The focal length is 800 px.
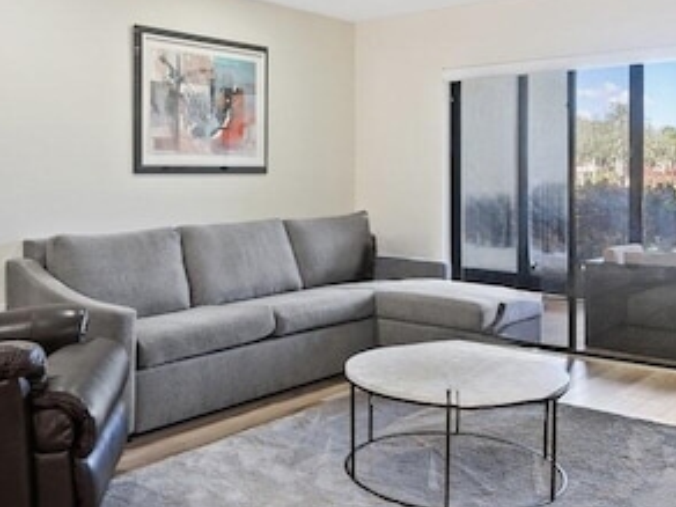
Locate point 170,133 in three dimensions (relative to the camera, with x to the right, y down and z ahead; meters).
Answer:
(-1.04, -0.75, 4.91)

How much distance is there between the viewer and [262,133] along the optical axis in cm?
552

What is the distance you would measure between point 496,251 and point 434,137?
3.12 ft

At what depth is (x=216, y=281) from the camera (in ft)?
15.4

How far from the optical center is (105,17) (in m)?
4.50

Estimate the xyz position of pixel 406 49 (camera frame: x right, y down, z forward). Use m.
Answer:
(0.52, -1.56, 6.05)

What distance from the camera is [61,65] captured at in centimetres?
431

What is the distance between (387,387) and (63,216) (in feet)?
7.56

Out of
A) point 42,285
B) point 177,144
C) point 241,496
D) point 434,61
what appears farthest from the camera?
point 434,61

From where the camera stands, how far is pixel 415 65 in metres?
6.02

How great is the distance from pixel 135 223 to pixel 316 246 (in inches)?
49.5

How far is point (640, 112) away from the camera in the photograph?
5055mm

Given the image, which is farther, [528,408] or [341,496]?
[528,408]

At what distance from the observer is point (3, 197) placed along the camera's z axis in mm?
4084

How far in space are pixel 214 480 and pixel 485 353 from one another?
1.27 metres

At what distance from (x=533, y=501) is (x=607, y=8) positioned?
3.33 meters

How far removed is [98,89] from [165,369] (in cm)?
175

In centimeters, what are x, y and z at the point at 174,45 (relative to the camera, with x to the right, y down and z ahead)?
(-102, -130, 488)

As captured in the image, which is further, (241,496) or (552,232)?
(552,232)

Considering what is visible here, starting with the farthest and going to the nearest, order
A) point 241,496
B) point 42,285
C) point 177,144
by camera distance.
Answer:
point 177,144 > point 42,285 > point 241,496

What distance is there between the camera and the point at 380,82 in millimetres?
6233

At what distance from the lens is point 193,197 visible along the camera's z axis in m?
5.10

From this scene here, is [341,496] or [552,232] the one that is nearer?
[341,496]
